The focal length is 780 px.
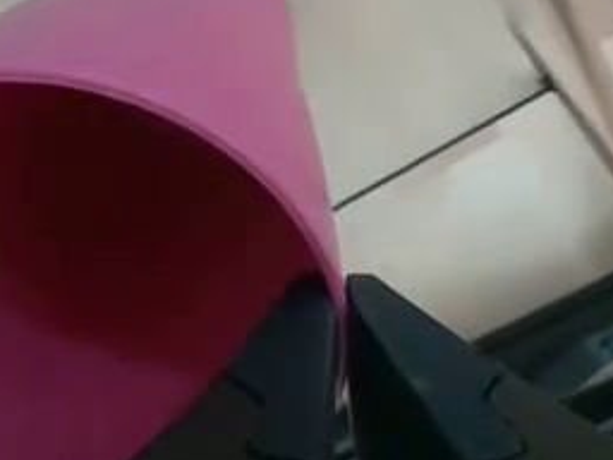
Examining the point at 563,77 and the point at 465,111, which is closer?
the point at 465,111

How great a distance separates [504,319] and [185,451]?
0.293 meters

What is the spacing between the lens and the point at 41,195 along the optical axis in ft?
0.531

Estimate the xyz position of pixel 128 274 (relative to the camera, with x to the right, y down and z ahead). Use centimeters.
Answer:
(-3.8, 0.9, 16.7)

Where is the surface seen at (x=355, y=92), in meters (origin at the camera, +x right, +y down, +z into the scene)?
(0.016, -0.045, 0.252)

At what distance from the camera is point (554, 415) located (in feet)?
0.232

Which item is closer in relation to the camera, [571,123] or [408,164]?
[408,164]

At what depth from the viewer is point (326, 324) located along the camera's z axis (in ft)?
0.291

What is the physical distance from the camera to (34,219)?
15.9cm

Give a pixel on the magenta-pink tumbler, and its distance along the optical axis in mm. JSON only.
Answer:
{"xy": [44, 224], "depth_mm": 160}

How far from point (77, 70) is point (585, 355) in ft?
0.913

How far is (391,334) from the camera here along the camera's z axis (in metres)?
0.088

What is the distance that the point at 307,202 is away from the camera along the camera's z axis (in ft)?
0.324

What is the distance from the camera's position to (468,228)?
31.4 cm

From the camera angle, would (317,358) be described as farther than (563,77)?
No

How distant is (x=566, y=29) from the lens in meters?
0.274

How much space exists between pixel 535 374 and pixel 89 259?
216 mm

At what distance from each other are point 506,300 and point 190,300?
203mm
